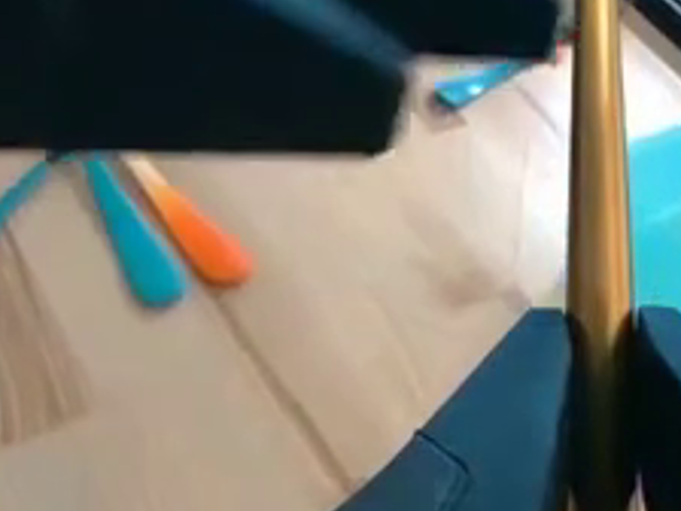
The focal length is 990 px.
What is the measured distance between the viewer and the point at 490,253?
44.2 centimetres

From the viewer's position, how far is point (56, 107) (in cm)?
11.1

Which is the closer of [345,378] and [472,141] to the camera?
[345,378]

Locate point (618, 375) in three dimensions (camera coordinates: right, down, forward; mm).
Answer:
(29, 13, 101)

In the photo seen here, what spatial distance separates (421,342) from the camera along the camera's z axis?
40.2 centimetres

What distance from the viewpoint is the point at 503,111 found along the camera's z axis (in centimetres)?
51.4

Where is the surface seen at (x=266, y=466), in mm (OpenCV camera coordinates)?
(-23, 72, 355)

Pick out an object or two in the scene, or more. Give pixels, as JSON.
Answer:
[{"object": "slim all-gold metal fork", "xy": [585, 13]}]

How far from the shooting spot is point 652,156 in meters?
0.422

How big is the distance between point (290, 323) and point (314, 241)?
4.6 cm

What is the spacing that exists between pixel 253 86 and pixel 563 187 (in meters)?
0.397

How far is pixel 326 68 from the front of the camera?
10.0 centimetres

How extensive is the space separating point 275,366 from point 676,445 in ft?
0.991

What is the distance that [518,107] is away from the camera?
519mm

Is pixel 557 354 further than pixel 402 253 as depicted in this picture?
No

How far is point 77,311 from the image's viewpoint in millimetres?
383

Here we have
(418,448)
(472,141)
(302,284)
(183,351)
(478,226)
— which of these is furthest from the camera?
(472,141)

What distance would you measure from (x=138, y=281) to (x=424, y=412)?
118mm
